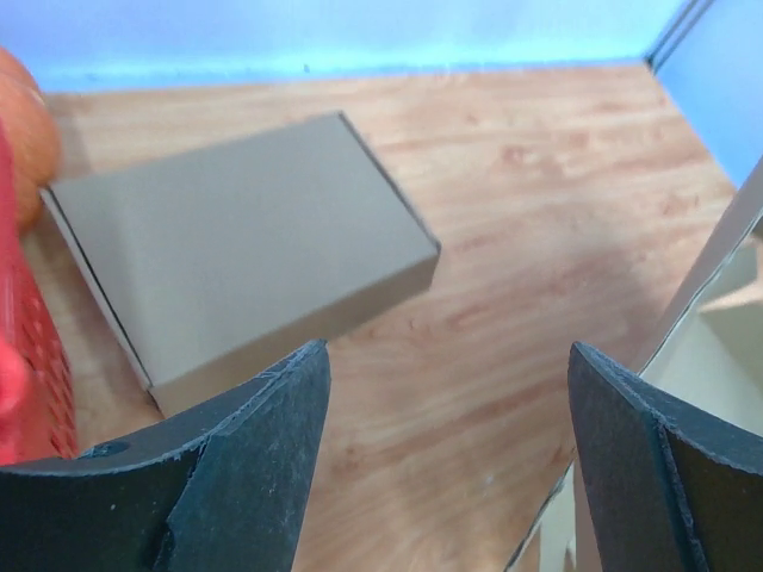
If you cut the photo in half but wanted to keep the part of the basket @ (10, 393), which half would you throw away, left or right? right
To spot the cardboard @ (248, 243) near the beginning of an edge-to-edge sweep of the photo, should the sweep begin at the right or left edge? left
